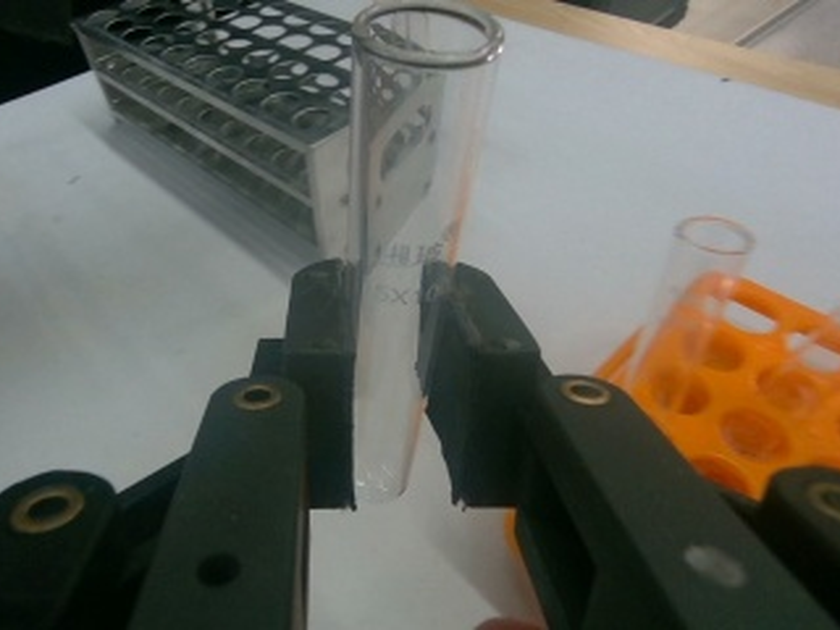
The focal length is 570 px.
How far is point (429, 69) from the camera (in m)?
0.06
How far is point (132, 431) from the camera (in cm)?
24.0
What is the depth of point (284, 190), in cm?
28.1
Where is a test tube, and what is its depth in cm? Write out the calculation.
Location: (712, 245)
Edges: (654, 298), (717, 322)
Span in the image = sqrt((717 - 654)^2 + (322 - 298)^2) = 67 px
Actual span: about 1.5 cm
Depth = focal length * actual span / span in the image = 570 * 1.5 / 67 = 12.8 cm
